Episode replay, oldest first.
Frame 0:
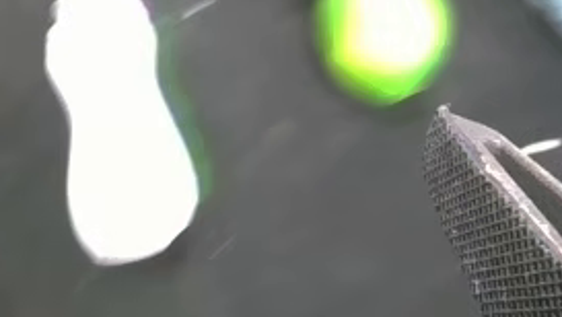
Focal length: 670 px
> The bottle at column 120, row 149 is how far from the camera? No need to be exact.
298 millimetres
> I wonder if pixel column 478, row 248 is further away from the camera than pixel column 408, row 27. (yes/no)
no
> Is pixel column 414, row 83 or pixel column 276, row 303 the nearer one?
pixel column 276, row 303
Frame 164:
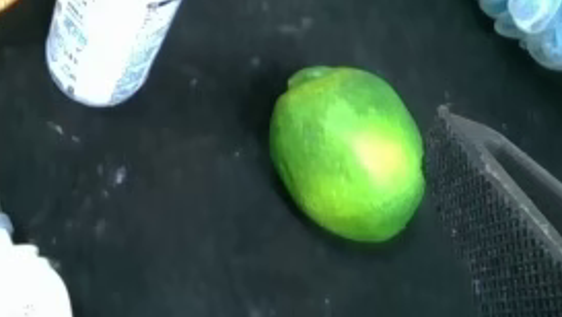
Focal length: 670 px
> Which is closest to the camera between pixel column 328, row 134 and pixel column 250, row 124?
pixel column 328, row 134
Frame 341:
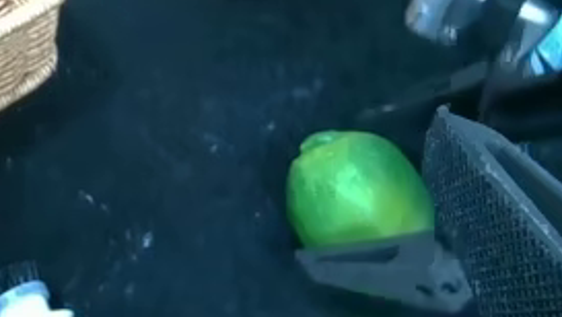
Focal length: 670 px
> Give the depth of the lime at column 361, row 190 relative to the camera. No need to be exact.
315 millimetres
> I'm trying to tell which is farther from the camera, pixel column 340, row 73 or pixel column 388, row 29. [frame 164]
pixel column 388, row 29
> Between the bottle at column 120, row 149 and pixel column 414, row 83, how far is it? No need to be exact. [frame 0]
180 millimetres
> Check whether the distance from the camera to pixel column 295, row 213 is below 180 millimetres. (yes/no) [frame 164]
no
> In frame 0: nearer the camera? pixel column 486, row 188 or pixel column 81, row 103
pixel column 486, row 188
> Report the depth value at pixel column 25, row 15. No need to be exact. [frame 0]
341 millimetres
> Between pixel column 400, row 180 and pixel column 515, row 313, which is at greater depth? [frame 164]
pixel column 400, row 180
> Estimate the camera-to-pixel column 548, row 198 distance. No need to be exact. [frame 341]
106 millimetres
